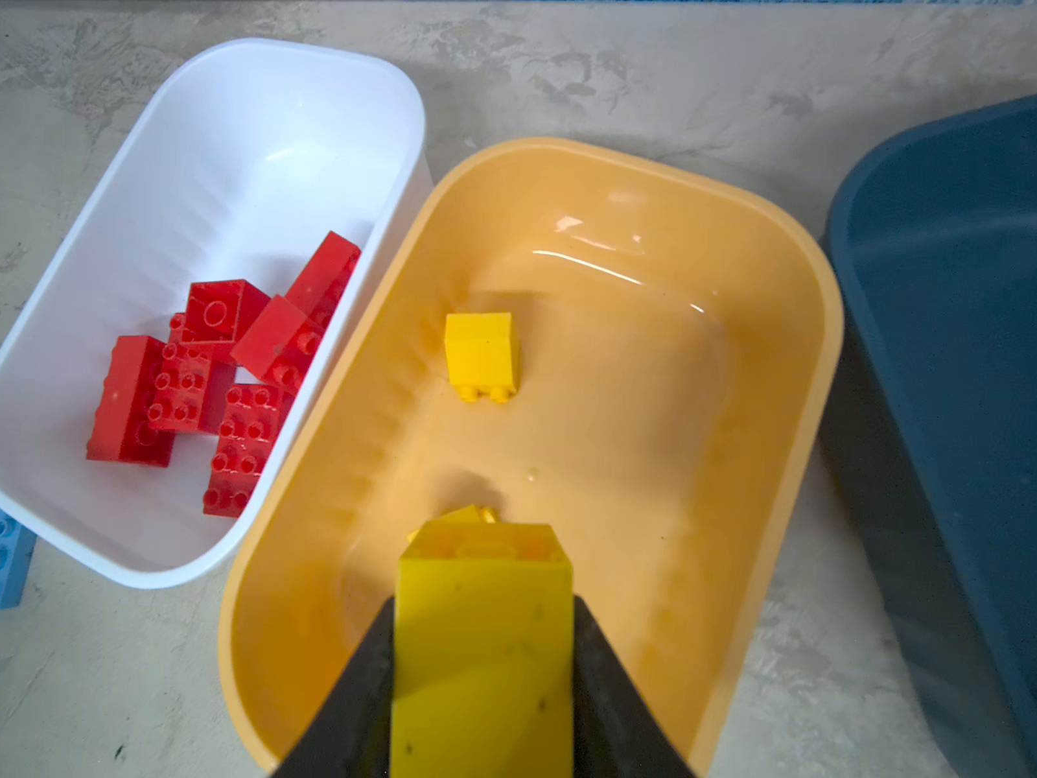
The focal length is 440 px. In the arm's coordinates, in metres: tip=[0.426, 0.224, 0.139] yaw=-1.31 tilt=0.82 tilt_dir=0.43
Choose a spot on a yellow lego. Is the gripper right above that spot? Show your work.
Yellow lego: at (482, 673)
Where the gripper would land: (479, 633)
Error right in the image ≈ 0.003 m
Error up in the image ≈ -0.003 m
Image right, in the arm's axes = (cos(yaw), sin(yaw)) = (cos(-1.31), sin(-1.31)) = (0.258, -0.966)
Image up, in the arm's axes = (-sin(yaw), cos(yaw)) = (0.966, 0.258)
Move = error right × image right + error up × image up = 0.003 × (0.258, -0.966) + (-0.003) × (0.966, 0.258) = (-0.002, -0.004) m
Target = tip + move = (0.426, 0.224) + (-0.002, -0.004) = (0.424, 0.220) m
Length of the move = √((-0.002)² + (-0.004)²) = 0.004 m
Lined up (within 0.02 m)? 0.004 < 0.02, so yes
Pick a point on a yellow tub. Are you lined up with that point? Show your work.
Yellow tub: at (829, 351)
Where the gripper would land: (479, 633)
Error right in the image ≈ 0.110 m
Error up in the image ≈ 0.074 m
Image right, in the arm's axes = (cos(yaw), sin(yaw)) = (cos(-1.31), sin(-1.31)) = (0.258, -0.966)
Image up, in the arm's axes = (-sin(yaw), cos(yaw)) = (0.966, 0.258)
Move = error right × image right + error up × image up = 0.110 × (0.258, -0.966) + 0.074 × (0.966, 0.258) = (0.100, -0.087) m
Target = tip + move = (0.426, 0.224) + (0.100, -0.087) = (0.526, 0.137) m
Length of the move = √(0.100² + (-0.087)²) = 0.133 m
Lined up (within 0.02 m)? 0.133 ≥ 0.02, so no
